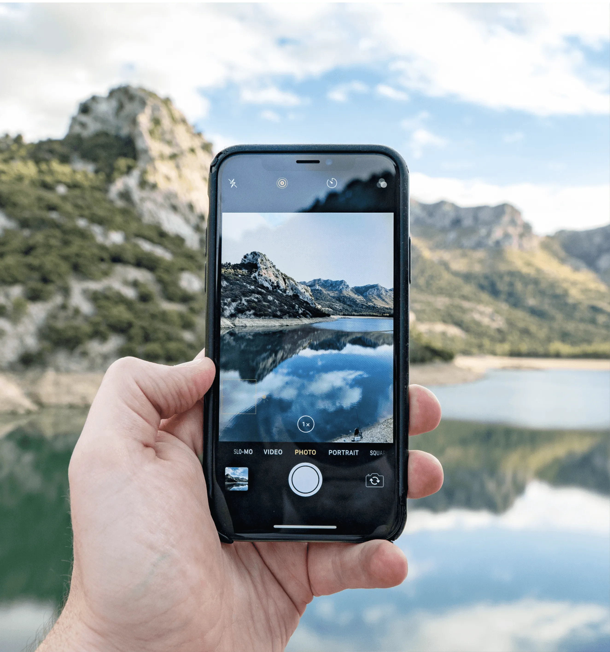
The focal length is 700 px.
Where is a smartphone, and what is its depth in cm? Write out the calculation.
Position in the image: (307, 343)
Opposite edges: (307, 148), (307, 539)
Size in pixels = 539 - 148 = 391 px
Physical size ~ 14.6 cm
Distance from the camera = focal length * physical size / size in pixels = 700 * 14.6 / 391 = 26.1 cm
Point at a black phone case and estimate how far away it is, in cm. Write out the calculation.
Position in the image: (398, 330)
Opposite edges: (296, 539), (329, 145)
Size in pixels = sqrt((329 - 296)**2 + (539 - 145)**2) = 395 px
Physical size ~ 14.9 cm
Distance from the camera = focal length * physical size / size in pixels = 700 * 14.9 / 395 = 26.4 cm
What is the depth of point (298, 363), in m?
0.259
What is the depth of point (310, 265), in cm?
26.0
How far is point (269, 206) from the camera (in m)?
0.264
